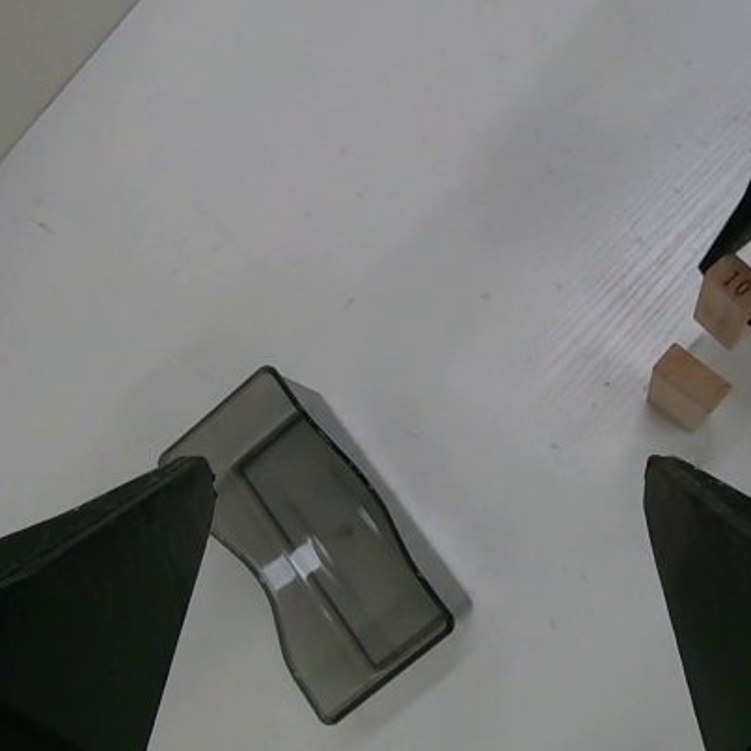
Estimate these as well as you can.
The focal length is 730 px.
**Question:** Compared with the jaws, is the dark translucent grey box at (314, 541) on the left or the right?
**Answer:** left

**Question:** Straight-line distance, gripper fingertips to the held block? Roughly is fine.
**Answer:** 19 cm

**Question:** how far till the fingertips are even with the dark translucent grey box
Roughly is fine.
**Answer:** 11 cm

